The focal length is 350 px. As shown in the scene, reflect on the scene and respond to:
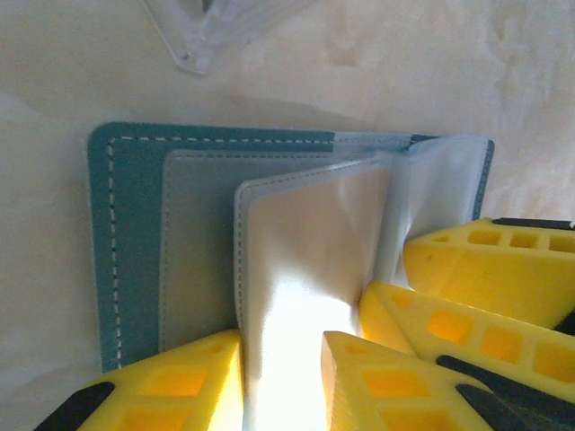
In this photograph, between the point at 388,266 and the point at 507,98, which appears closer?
the point at 388,266

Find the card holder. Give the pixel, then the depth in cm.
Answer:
[134, 268], 7.4 cm

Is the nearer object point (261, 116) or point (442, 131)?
point (261, 116)

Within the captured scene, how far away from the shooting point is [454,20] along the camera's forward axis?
121 millimetres

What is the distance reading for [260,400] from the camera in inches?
3.95

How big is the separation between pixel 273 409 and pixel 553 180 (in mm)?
238

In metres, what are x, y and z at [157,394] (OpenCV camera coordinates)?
(-0.023, 0.033, 0.066)

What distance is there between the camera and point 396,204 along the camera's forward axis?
0.372ft

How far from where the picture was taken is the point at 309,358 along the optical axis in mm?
108

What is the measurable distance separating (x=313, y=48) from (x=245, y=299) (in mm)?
66

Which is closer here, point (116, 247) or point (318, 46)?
point (116, 247)

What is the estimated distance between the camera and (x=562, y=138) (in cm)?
21.8

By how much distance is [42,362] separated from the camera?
7.4 centimetres

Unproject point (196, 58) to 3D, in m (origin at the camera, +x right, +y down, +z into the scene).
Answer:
(-0.018, -0.033, 0.074)

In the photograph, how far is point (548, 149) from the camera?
0.210 m

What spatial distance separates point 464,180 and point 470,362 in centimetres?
9.1

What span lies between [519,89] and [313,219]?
0.461 ft

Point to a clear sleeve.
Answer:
[305, 241]

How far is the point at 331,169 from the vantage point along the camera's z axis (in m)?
0.095
